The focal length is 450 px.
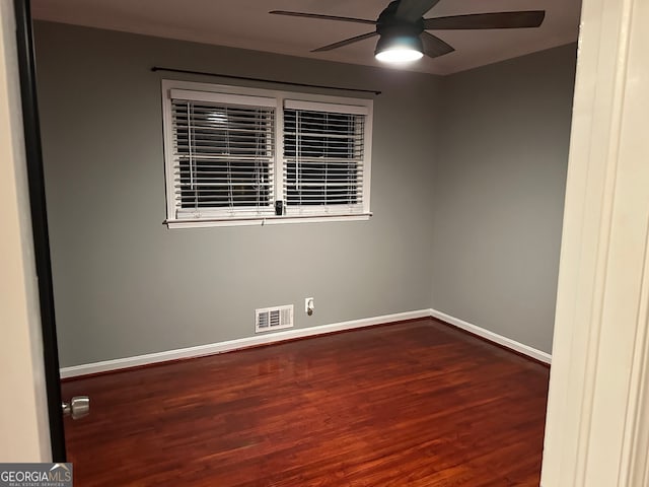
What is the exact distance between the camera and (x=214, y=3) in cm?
274

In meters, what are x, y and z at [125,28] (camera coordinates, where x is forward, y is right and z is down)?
(3.12, -1.38, -1.48)

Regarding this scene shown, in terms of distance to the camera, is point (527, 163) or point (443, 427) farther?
point (527, 163)

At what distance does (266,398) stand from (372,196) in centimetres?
212

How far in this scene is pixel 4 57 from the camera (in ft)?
1.60

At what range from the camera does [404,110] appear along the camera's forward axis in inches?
171

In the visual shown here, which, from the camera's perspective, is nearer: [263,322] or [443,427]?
[443,427]

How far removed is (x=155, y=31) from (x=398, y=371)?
3084mm

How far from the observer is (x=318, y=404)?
3.02m

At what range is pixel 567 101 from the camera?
133 inches

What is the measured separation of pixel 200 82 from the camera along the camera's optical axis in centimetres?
342

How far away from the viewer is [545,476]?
78cm

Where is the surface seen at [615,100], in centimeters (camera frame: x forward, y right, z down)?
(62, 40, -19)

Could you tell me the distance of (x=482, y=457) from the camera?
8.14 ft

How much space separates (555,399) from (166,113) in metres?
3.26

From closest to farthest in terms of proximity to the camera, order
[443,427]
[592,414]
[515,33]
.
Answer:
[592,414]
[443,427]
[515,33]

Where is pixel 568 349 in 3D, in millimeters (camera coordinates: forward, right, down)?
(715, 386, 168)

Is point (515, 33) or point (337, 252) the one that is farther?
point (337, 252)

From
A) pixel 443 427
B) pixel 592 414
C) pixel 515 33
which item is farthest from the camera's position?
pixel 515 33

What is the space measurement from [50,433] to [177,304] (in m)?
3.07

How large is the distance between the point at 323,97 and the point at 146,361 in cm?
263

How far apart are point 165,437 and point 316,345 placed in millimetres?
1677

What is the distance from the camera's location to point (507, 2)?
267 cm
